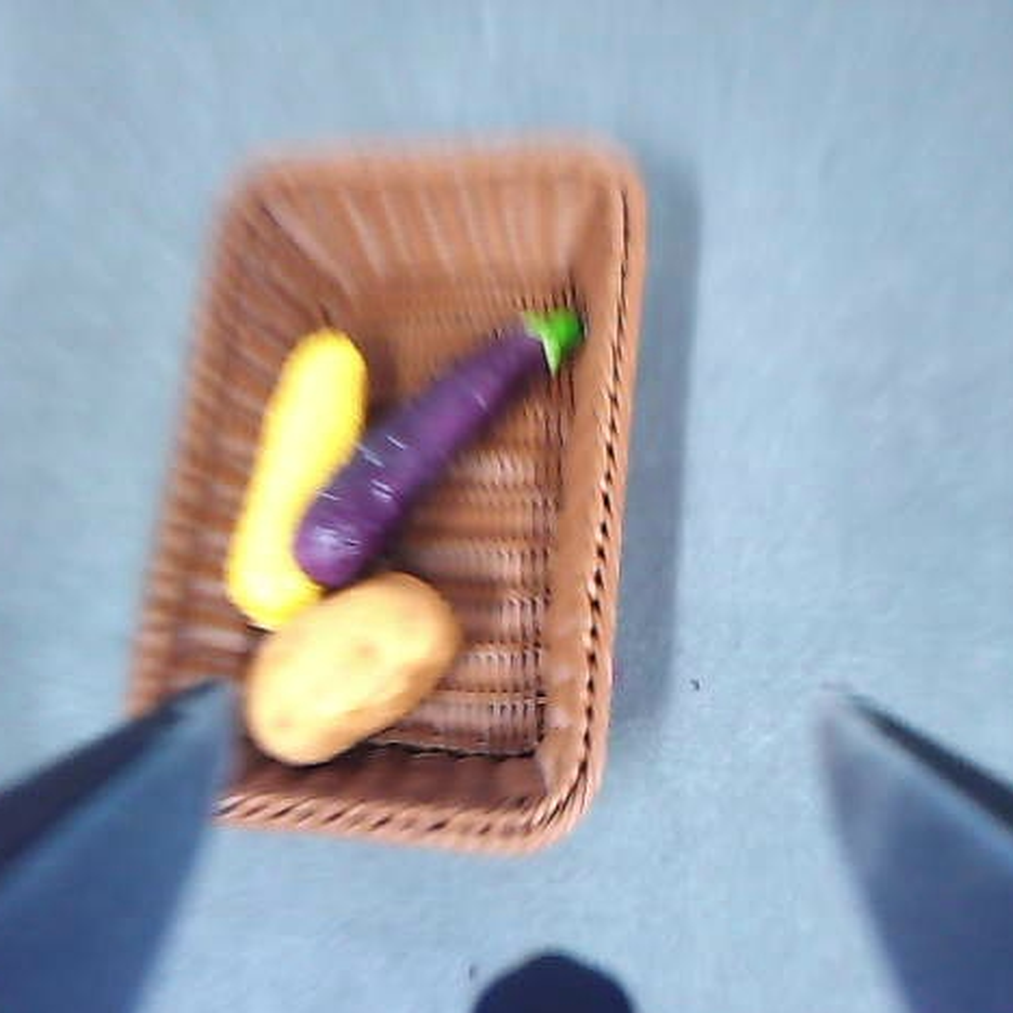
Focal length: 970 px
Taking depth into account, the long purple eggplant @ [412, 453] and the potato @ [353, 669] are 8.6 cm apart.
At full length, the potato measures close to 9.0 cm.
The potato measures 5.4 cm across.
The long purple eggplant lies at roughly 38.2 cm from the camera.
